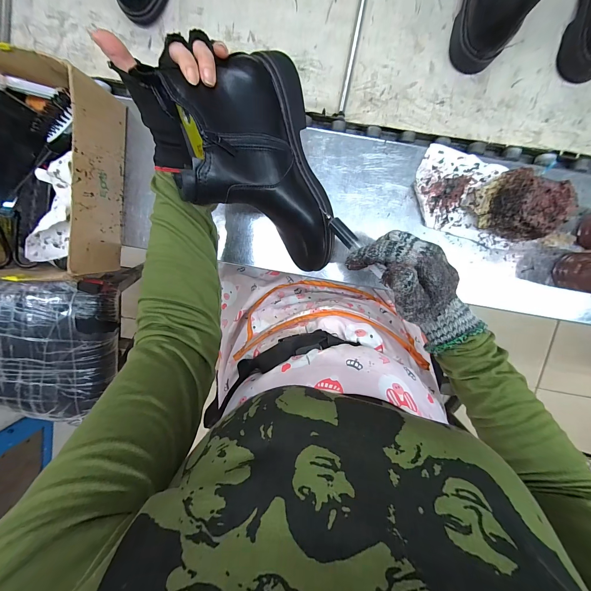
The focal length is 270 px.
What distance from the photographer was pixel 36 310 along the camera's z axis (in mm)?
513

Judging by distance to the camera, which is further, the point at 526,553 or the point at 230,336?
the point at 230,336

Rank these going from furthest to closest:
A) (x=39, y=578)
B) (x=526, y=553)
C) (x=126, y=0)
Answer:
(x=126, y=0) > (x=526, y=553) > (x=39, y=578)

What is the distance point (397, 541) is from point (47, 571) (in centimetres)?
15.8

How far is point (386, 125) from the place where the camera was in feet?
1.439

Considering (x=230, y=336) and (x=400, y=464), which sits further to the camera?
(x=230, y=336)

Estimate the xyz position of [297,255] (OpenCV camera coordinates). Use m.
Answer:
(0.003, -0.060, 0.402)

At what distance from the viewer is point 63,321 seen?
1.698 ft

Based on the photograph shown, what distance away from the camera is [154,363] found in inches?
9.17

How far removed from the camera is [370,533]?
138 mm

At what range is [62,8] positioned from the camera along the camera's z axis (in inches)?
17.12

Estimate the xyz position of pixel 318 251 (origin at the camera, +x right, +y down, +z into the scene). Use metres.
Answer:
(0.034, -0.064, 0.390)

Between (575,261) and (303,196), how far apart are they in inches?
16.95

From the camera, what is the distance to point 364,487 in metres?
0.153

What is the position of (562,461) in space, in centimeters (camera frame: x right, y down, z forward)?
(24.8, 15.4, 25.0)

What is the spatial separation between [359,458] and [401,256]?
0.196m

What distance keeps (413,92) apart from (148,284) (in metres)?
0.490

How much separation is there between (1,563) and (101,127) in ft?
1.500

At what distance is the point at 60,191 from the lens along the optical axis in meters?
0.363

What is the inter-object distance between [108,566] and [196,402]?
5.38 inches

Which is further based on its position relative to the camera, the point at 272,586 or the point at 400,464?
the point at 400,464

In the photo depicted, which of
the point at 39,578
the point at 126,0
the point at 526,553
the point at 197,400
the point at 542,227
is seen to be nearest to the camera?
the point at 39,578

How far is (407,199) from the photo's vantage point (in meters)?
0.432
